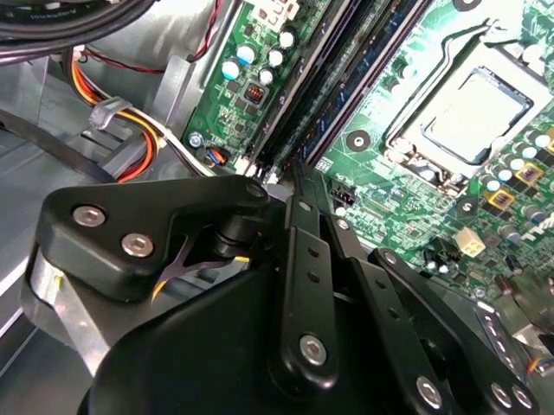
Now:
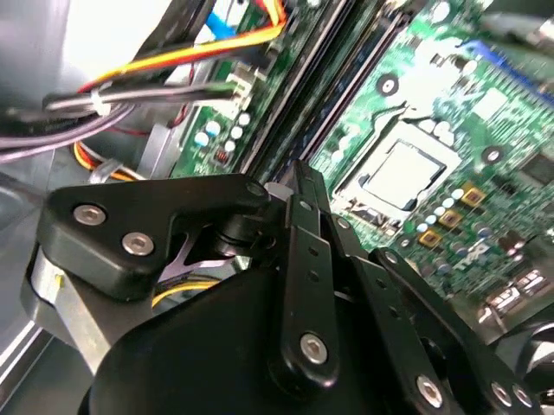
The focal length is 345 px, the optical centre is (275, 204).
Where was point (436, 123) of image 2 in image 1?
[525, 47]
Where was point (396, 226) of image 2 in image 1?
[460, 184]
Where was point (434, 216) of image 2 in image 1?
[508, 171]
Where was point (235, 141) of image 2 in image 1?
[274, 71]
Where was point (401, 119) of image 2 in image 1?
[481, 42]
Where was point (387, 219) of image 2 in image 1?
[450, 175]
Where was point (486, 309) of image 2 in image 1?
out of view
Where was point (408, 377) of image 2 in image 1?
on the gripper
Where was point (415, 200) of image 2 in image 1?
[488, 149]
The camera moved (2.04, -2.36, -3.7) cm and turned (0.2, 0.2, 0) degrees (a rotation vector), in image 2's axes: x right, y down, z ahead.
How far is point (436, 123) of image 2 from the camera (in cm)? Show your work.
Same point in image 1: (525, 47)
Lens distortion: small
Corrected for the turn = (525, 47) rotated by (-0.2, -0.2, 0) degrees = (523, 49)
Parallax in x = 523 - 436 = 87 px
Pixels from centre = 523 - 275 = 248 px
Depth = (focal length * move right - pixels from centre * move ahead) / parallax = (345 * 2.04 - 248 * (-3.7)) / 87 = (703.8 - (-917.6)) / 87 = 1621.4 / 87 = 18.6 cm
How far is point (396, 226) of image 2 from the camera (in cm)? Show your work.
Same point in image 1: (460, 184)
Lens distortion: small
Corrected for the turn = (460, 184) rotated by (-0.2, -0.2, 0) degrees = (458, 185)
Parallax in x = 458 - 396 = 62 px
Pixels from centre = 458 - 275 = 183 px
Depth = (focal length * move right - pixels from centre * move ahead) / parallax = (345 * 2.04 - 183 * (-3.7)) / 62 = (703.8 - (-677.1)) / 62 = 1380.9 / 62 = 22.3 cm
